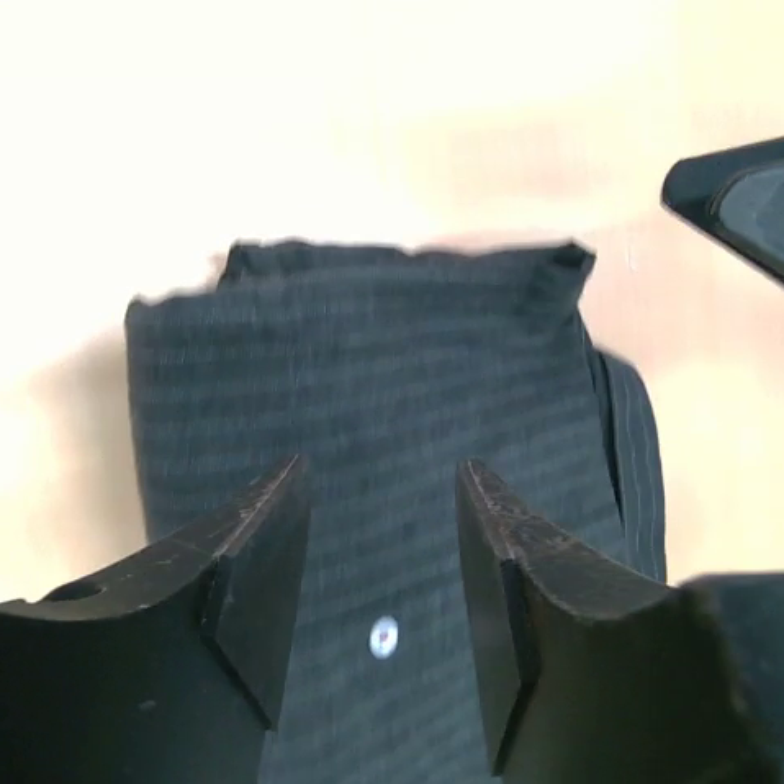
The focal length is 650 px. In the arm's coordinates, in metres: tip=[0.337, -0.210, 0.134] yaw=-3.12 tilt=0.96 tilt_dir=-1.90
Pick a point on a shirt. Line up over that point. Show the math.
Shirt: pixel (370, 359)
Spot straight below the gripper: (271, 441)
Offset right in the picture: about 0.038 m
Offset up in the picture: about 0.029 m
Picture right, in the arm's axes = (cos(yaw), sin(yaw)) = (cos(-3.12), sin(-3.12)) = (-1.000, -0.022)
Picture up, in the arm's axes = (-sin(yaw), cos(yaw)) = (0.022, -1.000)
Move = offset right * picture right + offset up * picture up = 0.038 * (-1.000, -0.022) + 0.029 * (0.022, -1.000) = (-0.037, -0.030) m
New position = tip + move = (0.337, -0.210) + (-0.037, -0.030) = (0.300, -0.240) m
Length of the move = sqrt((-0.037)^2 + (-0.030)^2) = 0.048 m
Lined up already (within 0.02 m)? 0.048 >= 0.02, so no
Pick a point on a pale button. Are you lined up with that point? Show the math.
Pale button: pixel (383, 639)
Spot straight below the gripper: (271, 441)
Offset right in the picture: about 0.042 m
Offset up in the picture: about -0.077 m
Picture right, in the arm's axes = (cos(yaw), sin(yaw)) = (cos(-3.12), sin(-3.12)) = (-1.000, -0.022)
Picture up, in the arm's axes = (-sin(yaw), cos(yaw)) = (0.022, -1.000)
Move = offset right * picture right + offset up * picture up = 0.042 * (-1.000, -0.022) + (-0.077) * (0.022, -1.000) = (-0.044, 0.076) m
New position = tip + move = (0.337, -0.210) + (-0.044, 0.076) = (0.293, -0.134) m
Length of the move = sqrt((-0.044)^2 + 0.076^2) = 0.088 m
Lined up (within 0.02 m)? 0.088 >= 0.02, so no
